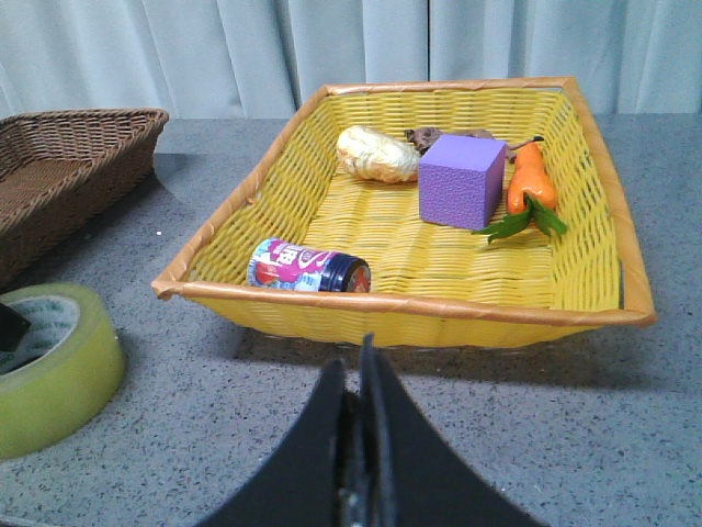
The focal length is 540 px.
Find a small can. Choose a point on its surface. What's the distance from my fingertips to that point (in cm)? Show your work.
Where the fingertips would meet: pixel (361, 399), depth ≈ 11.7 cm
Small can: pixel (281, 264), depth ≈ 37.2 cm
Ahead = object depth - fingertip depth = 37.2 - 11.7 = 25.5 cm
Right of the fingertips ≈ -4.9 cm
Down from the fingertips ≈ -2.3 cm
Straight-line distance = sqrt(ahead^2 + right^2 + down^2) = sqrt(25.5^2 + (-4.9)^2 + (-2.3)^2) = 26.1 cm
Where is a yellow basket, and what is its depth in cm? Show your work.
Position in the image: (446, 288)
Edge pixels: (204, 224), (627, 208)
Apparent span = sqrt((627 - 204)^2 + (224 - 208)^2) = 423 px
Real span ≈ 30.0 cm
Distance = focal length * real span / apparent span = 540 * 30.0 / 423 = 38.3 cm
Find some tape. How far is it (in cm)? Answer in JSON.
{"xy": [64, 370], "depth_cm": 32.7}
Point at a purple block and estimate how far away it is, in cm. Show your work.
Position in the image: (462, 169)
Edge pixels: (455, 226), (465, 136)
Apparent span = sqrt((465 - 455)^2 + (226 - 136)^2) = 91 px
Real span ≈ 8.1 cm
Distance = focal length * real span / apparent span = 540 * 8.1 / 91 = 48.1 cm
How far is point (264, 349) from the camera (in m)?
0.380
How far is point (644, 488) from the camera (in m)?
0.270
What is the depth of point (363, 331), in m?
0.340
